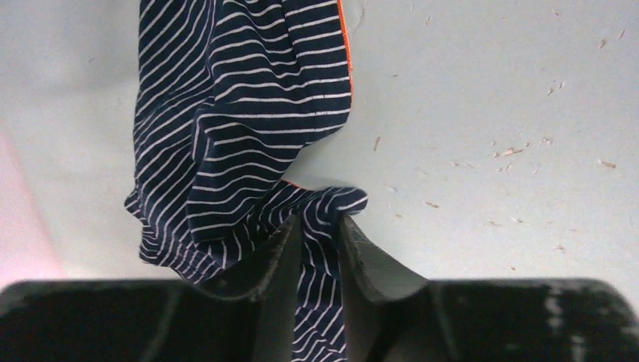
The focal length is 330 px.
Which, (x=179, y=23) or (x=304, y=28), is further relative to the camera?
(x=179, y=23)

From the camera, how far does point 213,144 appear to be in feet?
0.474

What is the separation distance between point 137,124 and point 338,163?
131mm

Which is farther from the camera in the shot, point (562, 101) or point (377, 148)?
point (377, 148)

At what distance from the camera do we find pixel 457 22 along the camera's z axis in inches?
4.71

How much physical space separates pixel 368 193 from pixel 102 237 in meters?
0.311

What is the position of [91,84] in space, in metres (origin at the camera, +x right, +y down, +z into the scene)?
(-0.185, -0.078, 0.258)

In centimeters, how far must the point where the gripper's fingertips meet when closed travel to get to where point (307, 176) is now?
3.5

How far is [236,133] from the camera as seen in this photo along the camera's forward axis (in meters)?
0.144

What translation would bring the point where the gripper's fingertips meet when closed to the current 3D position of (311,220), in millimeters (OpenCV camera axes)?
(-4, 1, 14)

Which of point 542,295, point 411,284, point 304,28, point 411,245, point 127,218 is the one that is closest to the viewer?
point 542,295

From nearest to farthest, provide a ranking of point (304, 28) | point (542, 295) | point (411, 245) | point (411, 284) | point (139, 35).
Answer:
point (542, 295) → point (411, 284) → point (304, 28) → point (411, 245) → point (139, 35)

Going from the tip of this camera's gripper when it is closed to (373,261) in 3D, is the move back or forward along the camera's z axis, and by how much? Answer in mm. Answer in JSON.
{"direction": "back", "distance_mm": 58}

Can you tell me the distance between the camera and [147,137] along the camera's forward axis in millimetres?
190

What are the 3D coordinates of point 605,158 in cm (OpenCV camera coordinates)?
(9.7, -0.8, 11.0)

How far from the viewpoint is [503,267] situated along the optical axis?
0.138 meters

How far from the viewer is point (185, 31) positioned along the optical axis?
171 mm

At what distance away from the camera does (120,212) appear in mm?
299

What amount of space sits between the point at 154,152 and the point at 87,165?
0.551ft

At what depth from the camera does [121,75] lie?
0.768ft

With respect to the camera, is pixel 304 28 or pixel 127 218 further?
pixel 127 218

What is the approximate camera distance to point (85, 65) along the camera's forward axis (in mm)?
254

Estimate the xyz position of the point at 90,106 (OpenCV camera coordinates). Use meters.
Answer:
(-0.193, -0.063, 0.269)

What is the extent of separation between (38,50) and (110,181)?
13.1 cm

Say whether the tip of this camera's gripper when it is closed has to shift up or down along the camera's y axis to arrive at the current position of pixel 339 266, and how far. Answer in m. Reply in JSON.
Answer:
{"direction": "down", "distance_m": 0.021}

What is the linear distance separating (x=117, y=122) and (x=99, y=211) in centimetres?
11.8

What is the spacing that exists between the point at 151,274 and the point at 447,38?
313mm
